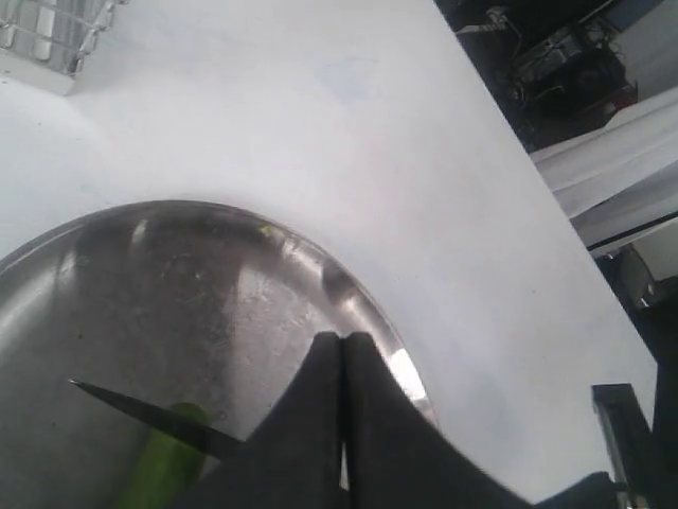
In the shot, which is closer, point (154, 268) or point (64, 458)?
point (64, 458)

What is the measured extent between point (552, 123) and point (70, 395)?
367.9 cm

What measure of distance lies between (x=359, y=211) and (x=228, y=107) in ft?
0.389

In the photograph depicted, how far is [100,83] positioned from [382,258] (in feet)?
0.695

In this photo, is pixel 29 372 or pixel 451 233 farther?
pixel 451 233

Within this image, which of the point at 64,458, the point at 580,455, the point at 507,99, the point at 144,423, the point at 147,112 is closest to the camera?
the point at 64,458

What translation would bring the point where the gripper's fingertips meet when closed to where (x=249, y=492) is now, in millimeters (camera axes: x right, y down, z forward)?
(-12, -2, -59)

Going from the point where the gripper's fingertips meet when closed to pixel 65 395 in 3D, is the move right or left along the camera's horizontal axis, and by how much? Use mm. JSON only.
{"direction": "left", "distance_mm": 104}

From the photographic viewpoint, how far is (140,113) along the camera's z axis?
288 mm

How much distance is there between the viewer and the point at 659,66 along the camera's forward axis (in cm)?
323.1

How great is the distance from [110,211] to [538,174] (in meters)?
0.599

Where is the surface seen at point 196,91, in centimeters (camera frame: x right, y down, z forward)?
(-8.8, -8.7, 32.7)

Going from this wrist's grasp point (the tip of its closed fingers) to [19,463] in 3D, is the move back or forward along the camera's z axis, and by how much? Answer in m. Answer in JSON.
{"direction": "forward", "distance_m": 0.060}

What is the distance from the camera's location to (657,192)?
1.642 m

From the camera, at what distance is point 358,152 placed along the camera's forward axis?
422 mm

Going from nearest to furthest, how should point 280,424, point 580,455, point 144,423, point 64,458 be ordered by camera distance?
point 280,424 < point 64,458 < point 144,423 < point 580,455

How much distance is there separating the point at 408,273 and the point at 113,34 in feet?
0.817

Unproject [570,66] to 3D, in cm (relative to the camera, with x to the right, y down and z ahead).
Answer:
(151.9, -107.3, 342.8)

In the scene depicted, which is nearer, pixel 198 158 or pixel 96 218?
pixel 96 218

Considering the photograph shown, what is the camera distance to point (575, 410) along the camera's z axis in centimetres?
47.0

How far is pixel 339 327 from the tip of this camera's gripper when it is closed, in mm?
194

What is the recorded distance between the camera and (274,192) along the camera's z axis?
0.333 meters

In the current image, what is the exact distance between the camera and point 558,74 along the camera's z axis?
3.474 metres

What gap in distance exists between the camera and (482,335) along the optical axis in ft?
1.384

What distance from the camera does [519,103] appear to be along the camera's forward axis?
3482mm

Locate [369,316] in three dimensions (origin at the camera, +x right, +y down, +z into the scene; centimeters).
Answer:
(2.0, 5.3, 32.4)

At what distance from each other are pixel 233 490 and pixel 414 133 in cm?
47.0
